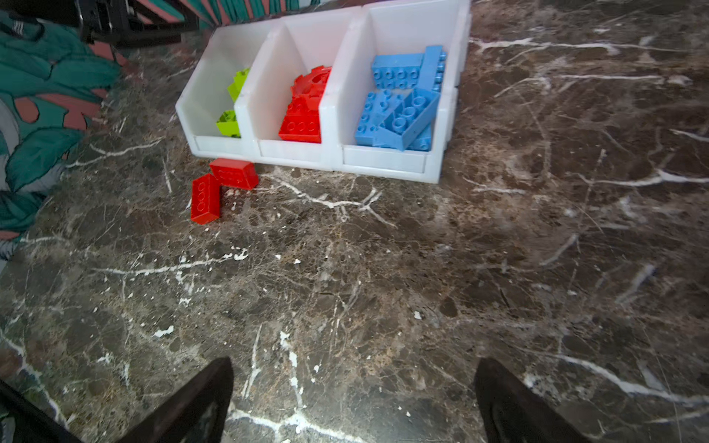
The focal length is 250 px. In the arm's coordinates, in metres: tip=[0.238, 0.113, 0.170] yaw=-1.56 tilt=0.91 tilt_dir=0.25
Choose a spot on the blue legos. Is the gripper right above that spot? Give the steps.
Blue legos: pixel (403, 107)
Spot straight below the gripper: (400, 353)
Gap right in the image ≈ 0.029 m
Gap up in the image ≈ 0.224 m
Image right, in the arm's axes = (cos(yaw), sin(yaw)) = (cos(-1.56), sin(-1.56)) = (0.011, -1.000)
Image up, in the arm's axes = (-sin(yaw), cos(yaw)) = (1.000, 0.011)
Move = gap right · image right + gap up · image up = 0.029 · (0.011, -1.000) + 0.224 · (1.000, 0.011) = (0.224, -0.027) m
New position = tip + move = (0.238, 0.113) + (0.224, -0.027) = (0.462, 0.086) m
Length of the move = √(0.224² + (-0.027)²) = 0.226 m
Lined up (within 0.02 m)? 0.226 ≥ 0.02, so no
